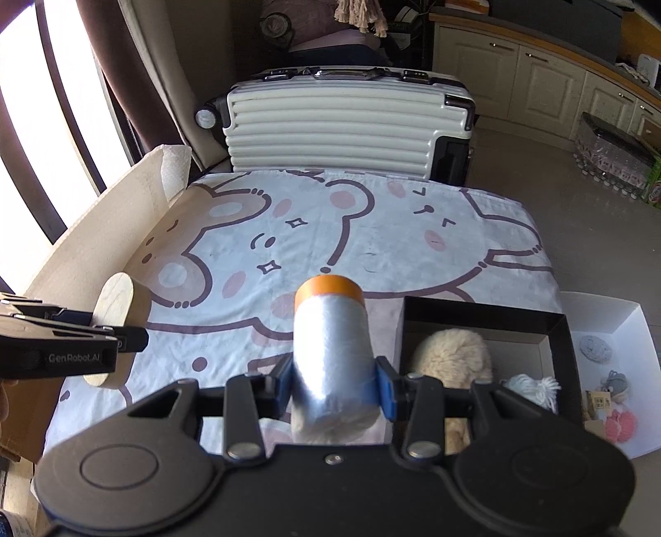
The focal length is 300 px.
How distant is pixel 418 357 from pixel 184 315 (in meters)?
0.32

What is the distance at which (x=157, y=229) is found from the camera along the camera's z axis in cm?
53.6

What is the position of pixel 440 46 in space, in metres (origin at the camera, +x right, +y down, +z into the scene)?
(0.422, -0.970, 0.896)

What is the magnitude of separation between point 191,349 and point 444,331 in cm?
30.5

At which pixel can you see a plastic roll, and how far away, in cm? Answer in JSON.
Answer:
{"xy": [331, 351], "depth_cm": 11.9}

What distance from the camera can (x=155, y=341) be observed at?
14.84 inches

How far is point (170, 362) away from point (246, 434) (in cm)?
35.5

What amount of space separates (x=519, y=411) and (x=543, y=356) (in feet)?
1.02

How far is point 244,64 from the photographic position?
657 millimetres

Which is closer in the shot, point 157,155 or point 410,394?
point 410,394

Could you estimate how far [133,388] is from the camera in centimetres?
32.9

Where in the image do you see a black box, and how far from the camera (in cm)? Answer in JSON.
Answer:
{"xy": [488, 326], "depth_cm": 32.1}

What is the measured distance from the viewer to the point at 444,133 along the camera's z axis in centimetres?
47.0

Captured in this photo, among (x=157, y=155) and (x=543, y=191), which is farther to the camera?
(x=543, y=191)

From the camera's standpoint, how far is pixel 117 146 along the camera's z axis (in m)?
0.53

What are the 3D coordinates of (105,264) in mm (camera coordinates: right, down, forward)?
(-396, -43, 429)

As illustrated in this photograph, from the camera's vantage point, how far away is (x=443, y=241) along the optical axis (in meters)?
0.45

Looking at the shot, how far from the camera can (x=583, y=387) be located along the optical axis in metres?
0.42

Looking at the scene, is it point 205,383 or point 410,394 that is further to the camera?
point 205,383
